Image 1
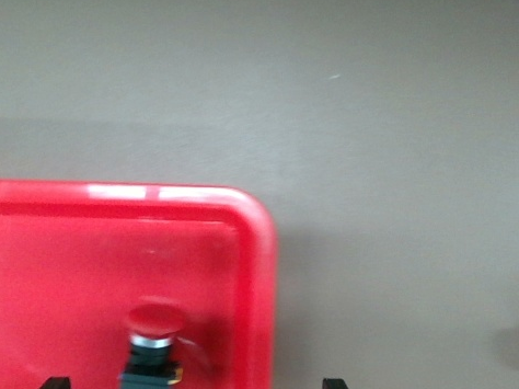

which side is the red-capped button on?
left
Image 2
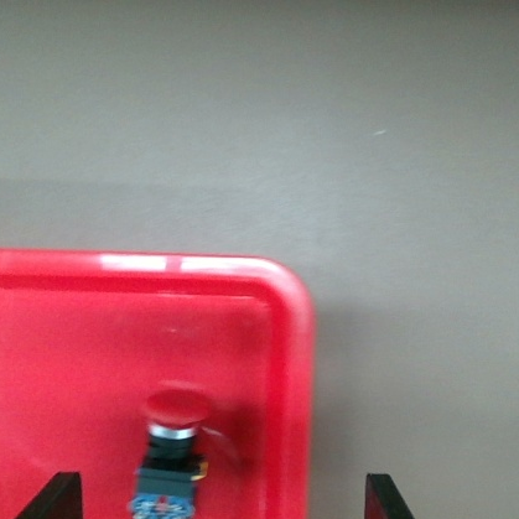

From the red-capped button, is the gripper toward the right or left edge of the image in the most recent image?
right
